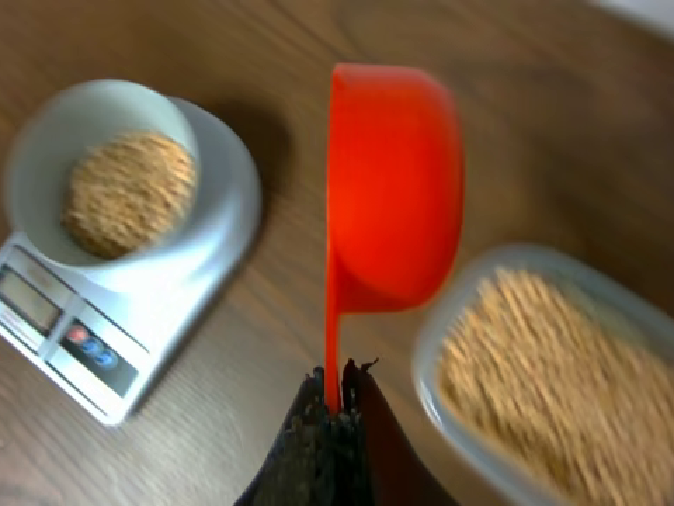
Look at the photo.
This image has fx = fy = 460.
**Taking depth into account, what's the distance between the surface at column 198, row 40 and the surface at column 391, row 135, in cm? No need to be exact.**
34 cm

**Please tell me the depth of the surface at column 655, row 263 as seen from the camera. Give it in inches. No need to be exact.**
12 in

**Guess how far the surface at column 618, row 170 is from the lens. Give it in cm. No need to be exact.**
32 cm

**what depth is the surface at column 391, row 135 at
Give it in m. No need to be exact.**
0.10 m

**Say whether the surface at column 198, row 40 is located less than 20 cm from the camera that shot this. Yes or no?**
no

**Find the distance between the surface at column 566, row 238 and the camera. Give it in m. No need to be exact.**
0.32 m

